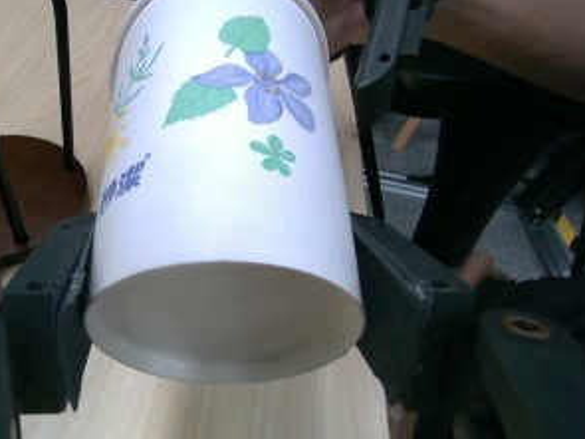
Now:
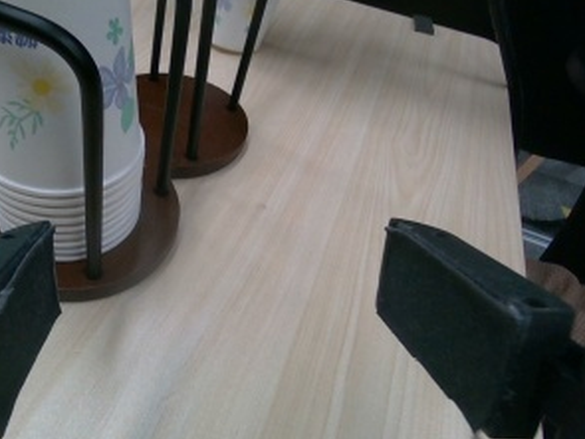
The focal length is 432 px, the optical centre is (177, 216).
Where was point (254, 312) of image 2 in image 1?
[97, 418]
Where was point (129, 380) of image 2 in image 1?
out of view
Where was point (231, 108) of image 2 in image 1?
[68, 168]
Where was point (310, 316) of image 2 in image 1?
[158, 406]
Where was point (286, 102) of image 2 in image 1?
hidden
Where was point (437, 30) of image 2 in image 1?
hidden
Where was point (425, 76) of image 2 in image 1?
hidden
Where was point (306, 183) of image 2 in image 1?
hidden
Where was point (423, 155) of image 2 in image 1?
hidden
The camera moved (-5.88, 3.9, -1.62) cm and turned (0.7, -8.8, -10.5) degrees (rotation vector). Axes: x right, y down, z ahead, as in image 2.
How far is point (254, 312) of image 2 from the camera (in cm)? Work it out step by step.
In image 1: (97, 418)
Lens distortion: small
With the camera's turn undone = (97, 418) rotated by (-0.7, 8.8, 10.5) degrees = (129, 408)
Shift in x = 129 − 254 = -125 px
Pixels from centre = 129 − 177 = -48 px
Depth = (focal length × move right − pixels from centre × move ahead) / shift = (432 × (-5.88) − (-48) × (-1.62)) / (-125) = (-2540.16 − 77.76) / (-125) = -2617.92 / (-125) = 20.9 cm
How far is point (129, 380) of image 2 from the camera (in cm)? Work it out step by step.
In image 1: out of view, so can't triangulate
Depth ≈ 17.8 cm
